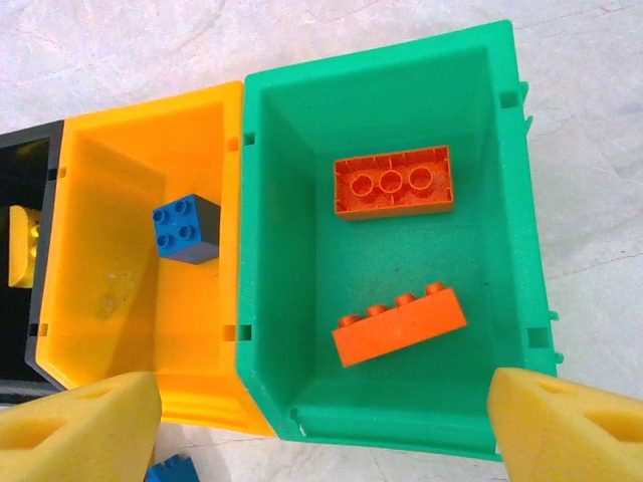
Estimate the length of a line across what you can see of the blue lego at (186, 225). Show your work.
Physical size ≈ 4.3 cm
Edges: (186, 196), (186, 262)
Apparent size = 262 − 196 = 66 px
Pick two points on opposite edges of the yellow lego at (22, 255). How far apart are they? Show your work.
Physical size ≈ 6.0 cm
Edges: (22, 287), (24, 208)
Apparent size = √((24 − 22)² + (287 − 208)²) = 79 px
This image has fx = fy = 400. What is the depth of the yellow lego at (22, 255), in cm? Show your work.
Distance = focal length × physical size ÷ apparent size = 400 × 6.0 ÷ 79 = 30.4 cm
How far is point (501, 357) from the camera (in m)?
0.18
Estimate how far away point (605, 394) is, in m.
0.07
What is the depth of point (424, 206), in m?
0.21
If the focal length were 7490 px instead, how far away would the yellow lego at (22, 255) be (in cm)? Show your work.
Distance = focal length × physical size ÷ apparent size = 7490 × 6.0 ÷ 79 = 568.9 cm
